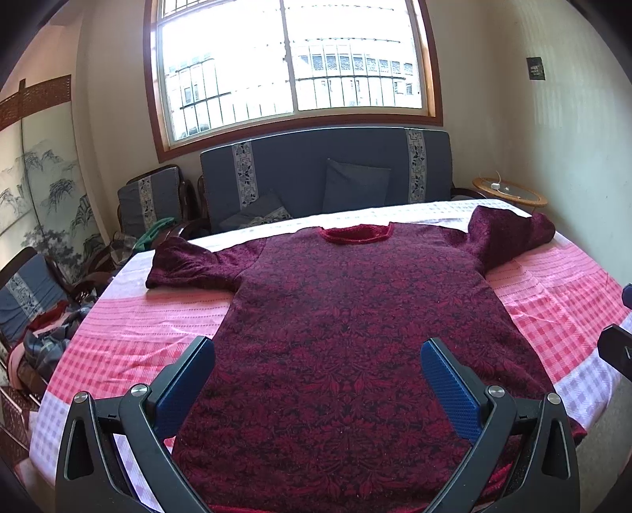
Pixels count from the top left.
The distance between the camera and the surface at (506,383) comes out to 18 centimetres.
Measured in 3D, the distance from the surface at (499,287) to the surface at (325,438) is 37 centimetres.
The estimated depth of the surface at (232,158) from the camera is 128 centimetres.
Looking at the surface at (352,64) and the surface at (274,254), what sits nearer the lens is the surface at (274,254).
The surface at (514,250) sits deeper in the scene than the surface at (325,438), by 22 centimetres.
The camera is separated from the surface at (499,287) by 33 centimetres.
